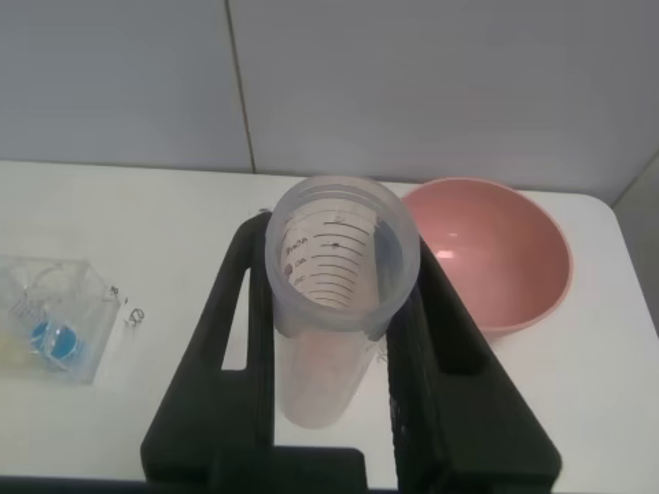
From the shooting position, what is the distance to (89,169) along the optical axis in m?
0.515

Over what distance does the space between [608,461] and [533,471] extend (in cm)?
36.1

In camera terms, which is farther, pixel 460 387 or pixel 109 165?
pixel 109 165

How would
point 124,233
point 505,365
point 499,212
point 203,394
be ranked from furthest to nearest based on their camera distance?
point 124,233, point 499,212, point 505,365, point 203,394

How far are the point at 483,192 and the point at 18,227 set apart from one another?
1.598 ft

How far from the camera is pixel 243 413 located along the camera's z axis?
71 mm

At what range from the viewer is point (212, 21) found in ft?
1.212

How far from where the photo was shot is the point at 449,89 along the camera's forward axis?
0.409 meters

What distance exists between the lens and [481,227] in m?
0.431

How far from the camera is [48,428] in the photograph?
347mm

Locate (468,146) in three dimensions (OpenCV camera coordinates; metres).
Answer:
(0.138, -0.101, 0.462)

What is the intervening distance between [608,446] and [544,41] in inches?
12.54

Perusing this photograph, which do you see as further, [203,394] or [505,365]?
[505,365]

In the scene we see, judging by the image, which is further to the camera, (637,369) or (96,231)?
(96,231)

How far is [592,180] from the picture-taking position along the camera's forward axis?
1.599 ft

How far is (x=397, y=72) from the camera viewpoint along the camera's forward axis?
0.398m

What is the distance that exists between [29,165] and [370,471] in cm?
51.7

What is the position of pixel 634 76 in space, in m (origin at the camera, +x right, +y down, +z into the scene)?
(0.249, -0.140, 0.388)

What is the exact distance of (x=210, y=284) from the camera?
1.408 feet

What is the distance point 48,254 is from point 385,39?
1.290ft

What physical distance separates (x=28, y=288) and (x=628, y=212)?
61.9 centimetres

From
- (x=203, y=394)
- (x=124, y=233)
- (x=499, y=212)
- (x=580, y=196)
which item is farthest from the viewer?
(x=580, y=196)

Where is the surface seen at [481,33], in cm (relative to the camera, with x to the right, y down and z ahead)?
(11.9, -16.9, 36.5)
